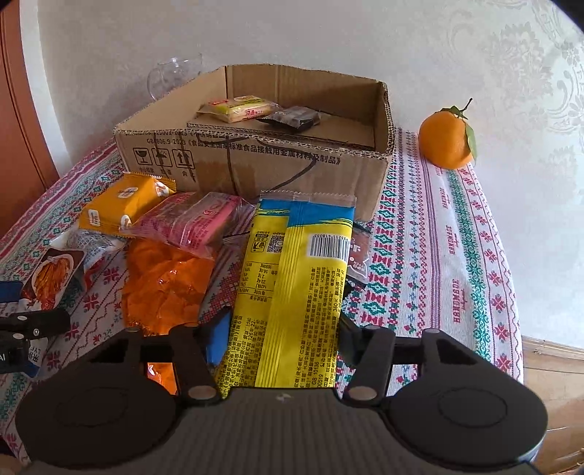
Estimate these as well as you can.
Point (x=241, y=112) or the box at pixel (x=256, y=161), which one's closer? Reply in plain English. The closer one is the box at pixel (x=256, y=161).
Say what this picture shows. A dark gripper is at a shiny yellow and blue packet on a patterned tablecloth, with other packets, an open cardboard box and an orange fruit around it.
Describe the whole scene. A table with a patterned cloth stands against a pale wall with a faint floral design. An open cardboard box with a few packets inside sits toward the back, with an orange fruit to its right and several colourful packets in front and to the left. Dark gripper parts reach in from the bottom around a yellow and blue packet.
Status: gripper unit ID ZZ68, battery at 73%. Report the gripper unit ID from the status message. The gripper unit ID is ZZ68.
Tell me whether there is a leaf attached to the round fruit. Yes, a green leaf is attached to it.
